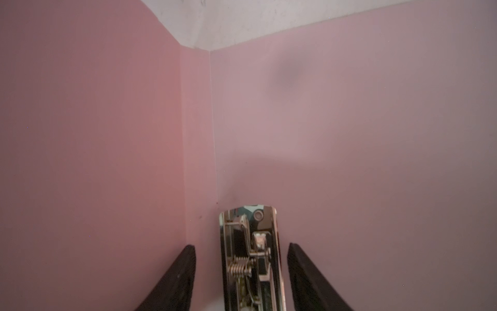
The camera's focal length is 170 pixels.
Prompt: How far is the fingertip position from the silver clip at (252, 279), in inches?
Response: Roughly 0.6 inches.

